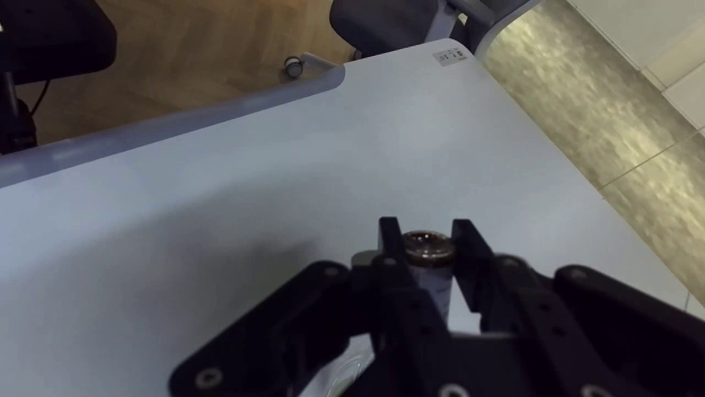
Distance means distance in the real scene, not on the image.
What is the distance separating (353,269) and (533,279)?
0.05m

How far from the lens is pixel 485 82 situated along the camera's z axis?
0.71 meters

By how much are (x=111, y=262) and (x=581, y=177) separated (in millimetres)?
698

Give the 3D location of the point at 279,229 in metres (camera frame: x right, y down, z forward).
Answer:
(-0.070, 0.027, 0.378)

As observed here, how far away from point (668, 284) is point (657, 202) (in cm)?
233.4

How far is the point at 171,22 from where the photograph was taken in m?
1.47

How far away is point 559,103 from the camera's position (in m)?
2.64

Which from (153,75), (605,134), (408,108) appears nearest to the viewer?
(408,108)

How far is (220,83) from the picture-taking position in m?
1.42

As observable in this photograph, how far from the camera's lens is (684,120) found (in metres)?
3.60

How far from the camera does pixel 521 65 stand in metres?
2.69

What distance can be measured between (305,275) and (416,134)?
1.491 feet

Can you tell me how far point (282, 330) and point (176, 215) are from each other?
0.28 meters

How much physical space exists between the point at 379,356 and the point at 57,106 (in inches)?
53.59

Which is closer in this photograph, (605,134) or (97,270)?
(97,270)

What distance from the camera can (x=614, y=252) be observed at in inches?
24.35

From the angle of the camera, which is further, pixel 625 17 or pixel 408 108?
pixel 625 17

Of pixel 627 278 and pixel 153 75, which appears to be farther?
pixel 153 75

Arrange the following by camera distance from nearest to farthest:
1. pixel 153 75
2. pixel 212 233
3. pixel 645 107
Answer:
pixel 212 233 < pixel 153 75 < pixel 645 107

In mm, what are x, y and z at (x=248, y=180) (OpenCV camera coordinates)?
(-103, -20, 392)

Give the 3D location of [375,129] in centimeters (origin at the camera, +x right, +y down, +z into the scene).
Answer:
(2.8, -9.1, 51.7)

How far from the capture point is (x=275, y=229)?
0.38m

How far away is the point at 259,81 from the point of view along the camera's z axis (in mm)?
1514
